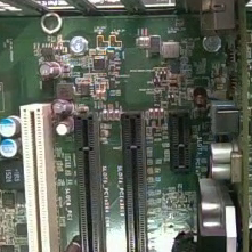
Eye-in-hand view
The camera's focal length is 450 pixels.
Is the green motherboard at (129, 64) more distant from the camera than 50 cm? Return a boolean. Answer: false
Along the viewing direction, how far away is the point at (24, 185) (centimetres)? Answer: 20.8 cm
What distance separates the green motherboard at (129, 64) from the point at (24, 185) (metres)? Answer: 0.071 m
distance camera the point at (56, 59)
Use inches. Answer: 8.0 in
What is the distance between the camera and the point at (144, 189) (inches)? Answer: 8.1 in
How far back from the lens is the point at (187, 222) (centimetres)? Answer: 20.4 cm
